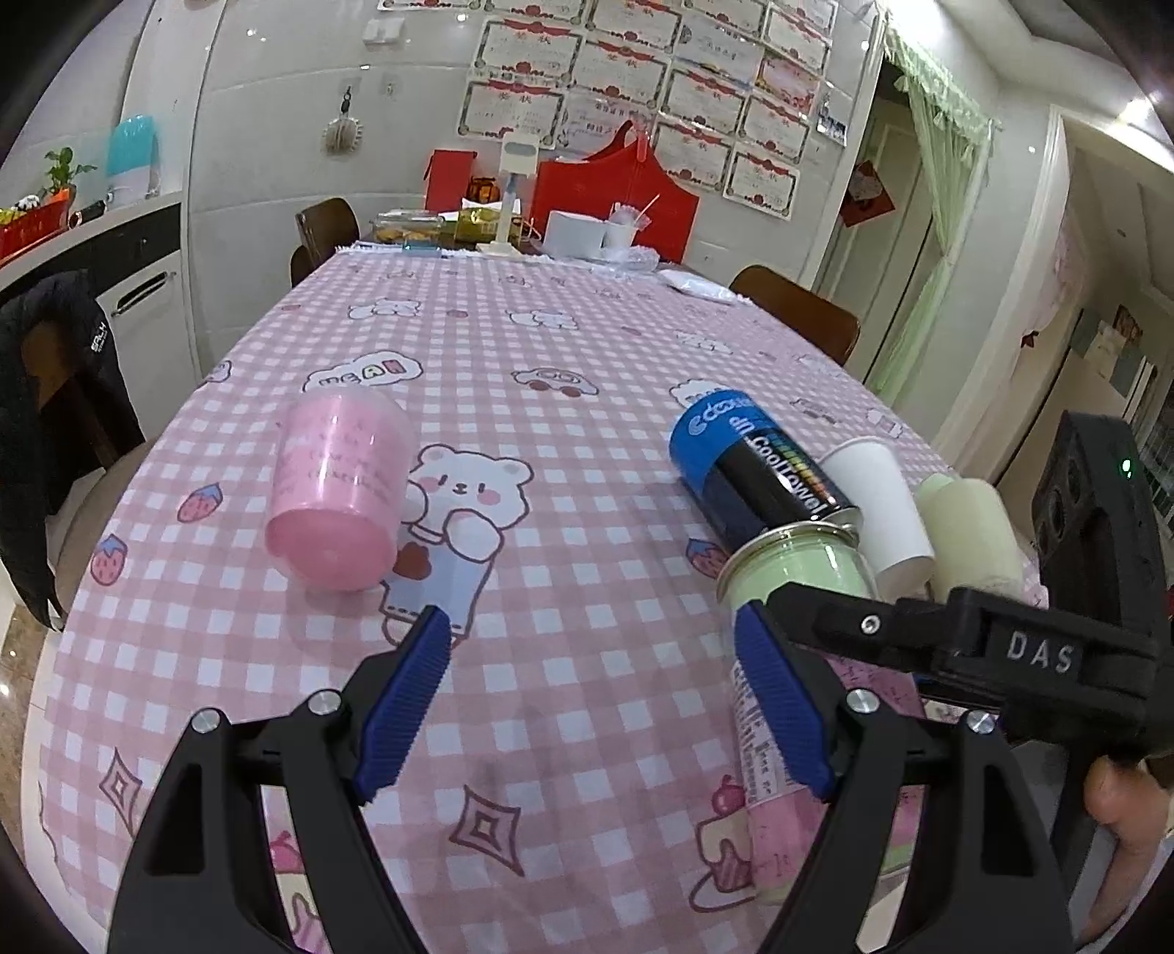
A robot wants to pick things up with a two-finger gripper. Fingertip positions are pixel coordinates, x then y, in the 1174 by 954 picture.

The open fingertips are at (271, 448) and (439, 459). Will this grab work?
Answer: Yes

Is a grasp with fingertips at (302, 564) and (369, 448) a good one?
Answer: No

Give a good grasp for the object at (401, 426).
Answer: [[260, 485], [429, 495]]

